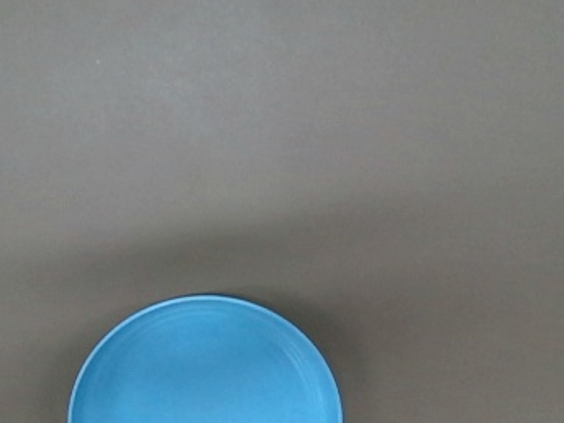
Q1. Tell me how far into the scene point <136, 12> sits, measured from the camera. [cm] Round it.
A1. 44 centimeters

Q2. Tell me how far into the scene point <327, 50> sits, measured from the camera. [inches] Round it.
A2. 18 inches

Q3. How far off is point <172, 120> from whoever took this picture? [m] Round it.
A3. 0.45 meters

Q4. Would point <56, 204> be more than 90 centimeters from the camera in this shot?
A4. No

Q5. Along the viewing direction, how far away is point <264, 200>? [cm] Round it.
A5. 46 centimeters

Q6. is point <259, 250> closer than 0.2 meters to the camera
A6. No

